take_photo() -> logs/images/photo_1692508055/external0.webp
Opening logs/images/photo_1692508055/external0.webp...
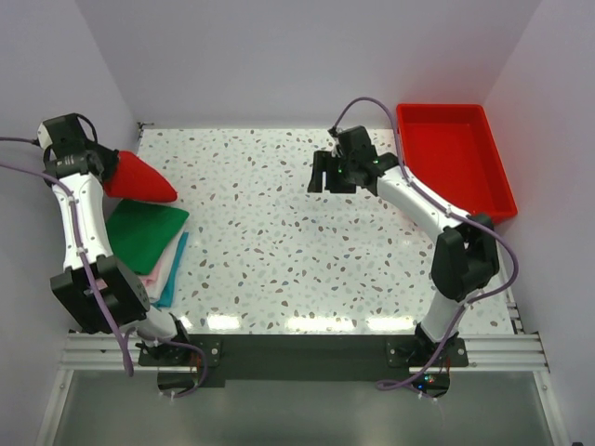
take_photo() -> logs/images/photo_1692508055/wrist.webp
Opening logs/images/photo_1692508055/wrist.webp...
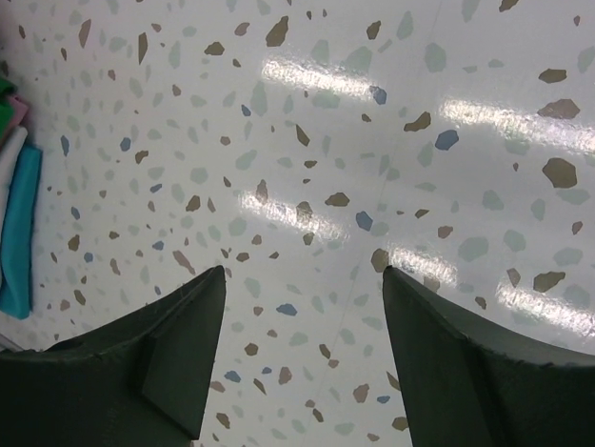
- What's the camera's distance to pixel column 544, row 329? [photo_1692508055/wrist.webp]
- Roughly 24.6 cm.
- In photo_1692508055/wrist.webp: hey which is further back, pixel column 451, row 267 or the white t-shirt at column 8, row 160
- The white t-shirt at column 8, row 160 sits farther back.
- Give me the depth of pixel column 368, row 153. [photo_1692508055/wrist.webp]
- 27.2 cm.
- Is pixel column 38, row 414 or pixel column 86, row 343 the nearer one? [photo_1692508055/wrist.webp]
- Pixel column 38, row 414 is closest.
